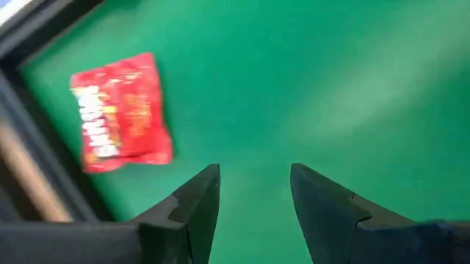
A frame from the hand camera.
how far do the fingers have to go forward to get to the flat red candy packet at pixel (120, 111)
Approx. 71mm.

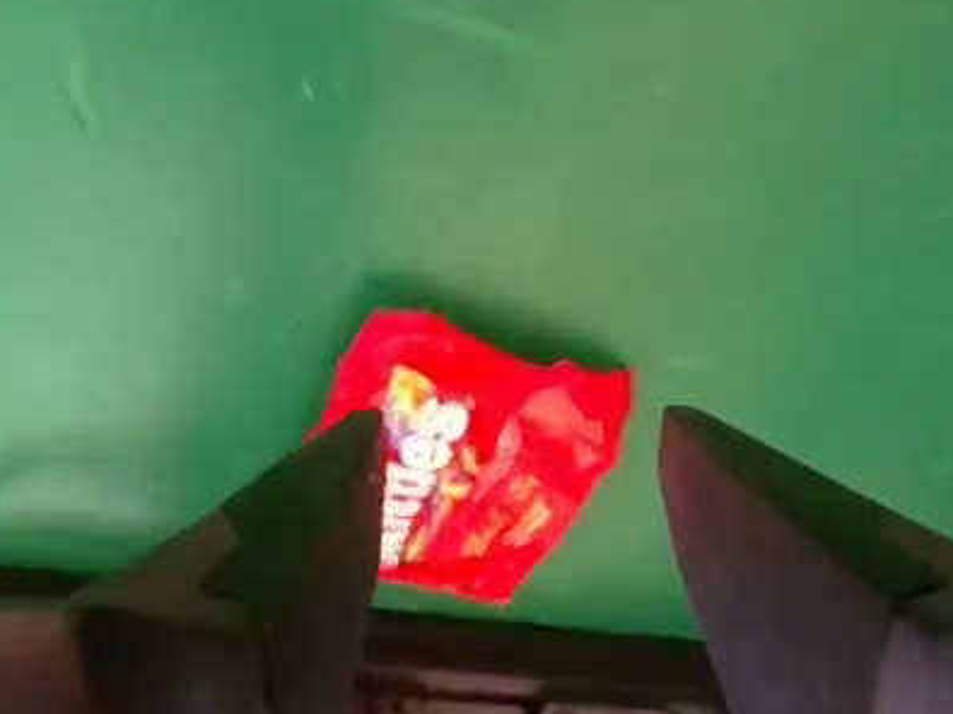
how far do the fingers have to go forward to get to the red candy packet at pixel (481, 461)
Approx. 56mm.

